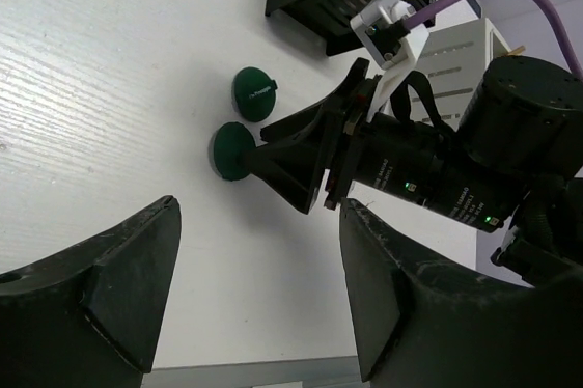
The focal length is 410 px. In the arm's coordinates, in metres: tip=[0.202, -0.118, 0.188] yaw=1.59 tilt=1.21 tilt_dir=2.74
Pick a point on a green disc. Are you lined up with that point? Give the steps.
Green disc: pixel (233, 140)
Going straight down, the gripper lands at: (73, 210)
Error right in the picture ≈ 0.130 m
Error up in the picture ≈ 0.064 m
Picture right, in the arm's axes = (cos(yaw), sin(yaw)) = (cos(1.59), sin(1.59)) = (-0.019, 1.000)
Picture up, in the arm's axes = (-sin(yaw), cos(yaw)) = (-1.000, -0.019)
Move = error right * picture right + error up * picture up = 0.130 * (-0.019, 1.000) + 0.064 * (-1.000, -0.019) = (-0.066, 0.129) m
Goal = tip + move = (0.202, -0.118) + (-0.066, 0.129) = (0.136, 0.011) m
Distance to move = sqrt((-0.066)^2 + 0.129^2) = 0.145 m
Lined up (within 0.02 m)? 0.145 >= 0.02, so no
